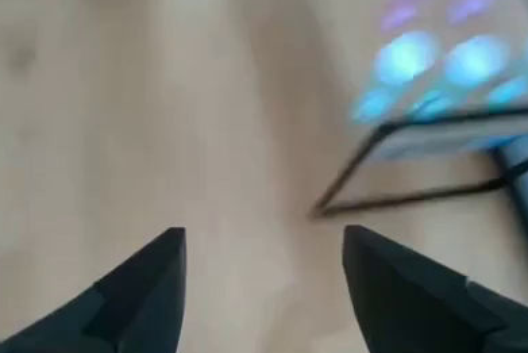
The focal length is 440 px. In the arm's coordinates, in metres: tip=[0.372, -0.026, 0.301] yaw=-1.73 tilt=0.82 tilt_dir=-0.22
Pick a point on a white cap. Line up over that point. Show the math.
White cap: pixel (408, 56)
Where the gripper would land: (218, 345)
Offset right in the picture ≈ 0.106 m
Offset up in the picture ≈ 0.151 m
Picture right, in the arm's axes = (cos(yaw), sin(yaw)) = (cos(-1.73), sin(-1.73)) = (-0.159, -0.987)
Picture up, in the arm's axes = (-sin(yaw), cos(yaw)) = (0.987, -0.159)
Move = offset right * picture right + offset up * picture up = 0.106 * (-0.159, -0.987) + 0.151 * (0.987, -0.159) = (0.132, -0.129) m
Goal = tip + move = (0.372, -0.026) + (0.132, -0.129) = (0.504, -0.155) m
Length of the move = sqrt(0.132^2 + (-0.129)^2) = 0.185 m
Lined up to begin with (within 0.02 m)? 0.185 >= 0.02, so no
